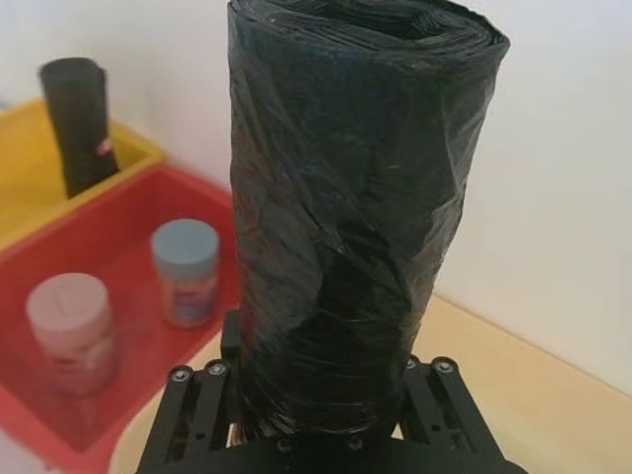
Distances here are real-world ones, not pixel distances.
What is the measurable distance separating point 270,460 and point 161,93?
41.2 centimetres

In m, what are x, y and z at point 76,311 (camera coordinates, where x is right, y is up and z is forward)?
(-0.153, -0.048, 0.320)

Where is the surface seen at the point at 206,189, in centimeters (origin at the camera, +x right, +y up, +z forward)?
(-9.7, 4.2, 45.2)

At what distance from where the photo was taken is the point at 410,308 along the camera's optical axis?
107 mm

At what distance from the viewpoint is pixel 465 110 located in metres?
0.082

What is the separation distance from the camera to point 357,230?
0.297ft

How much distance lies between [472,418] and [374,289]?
0.062m

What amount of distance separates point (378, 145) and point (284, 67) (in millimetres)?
19

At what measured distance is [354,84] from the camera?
7.6 cm

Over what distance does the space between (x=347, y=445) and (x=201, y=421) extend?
4.0 centimetres

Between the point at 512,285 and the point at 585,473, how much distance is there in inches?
5.61

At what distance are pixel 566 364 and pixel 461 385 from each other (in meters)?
0.242

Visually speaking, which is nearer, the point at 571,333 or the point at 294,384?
the point at 294,384

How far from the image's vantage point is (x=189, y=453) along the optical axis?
0.401 feet

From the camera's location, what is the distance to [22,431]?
0.273 m

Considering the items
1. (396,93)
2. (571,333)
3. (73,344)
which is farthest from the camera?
(571,333)

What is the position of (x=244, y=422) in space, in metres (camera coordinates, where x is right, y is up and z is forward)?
(-0.020, -0.051, 0.142)

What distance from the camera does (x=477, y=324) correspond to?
37.0 cm

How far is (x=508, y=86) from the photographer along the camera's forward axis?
0.292m

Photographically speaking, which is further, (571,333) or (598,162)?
(571,333)

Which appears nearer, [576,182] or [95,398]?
[576,182]

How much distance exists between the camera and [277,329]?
0.369ft

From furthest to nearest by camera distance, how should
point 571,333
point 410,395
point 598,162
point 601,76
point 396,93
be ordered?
point 571,333 > point 598,162 > point 601,76 > point 410,395 > point 396,93
